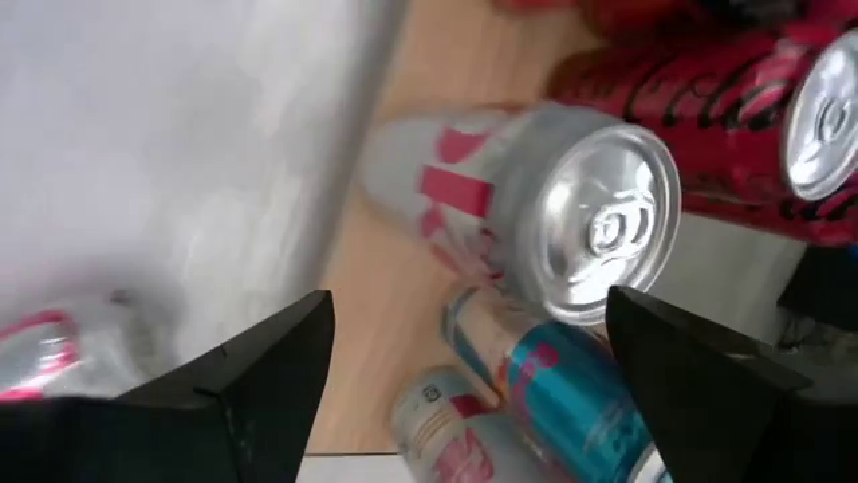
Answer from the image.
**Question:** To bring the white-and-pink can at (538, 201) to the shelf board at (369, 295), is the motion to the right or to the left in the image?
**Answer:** left

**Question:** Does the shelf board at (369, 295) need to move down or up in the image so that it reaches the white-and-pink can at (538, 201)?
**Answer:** up

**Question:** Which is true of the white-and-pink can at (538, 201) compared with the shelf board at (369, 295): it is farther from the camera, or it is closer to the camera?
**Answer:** closer

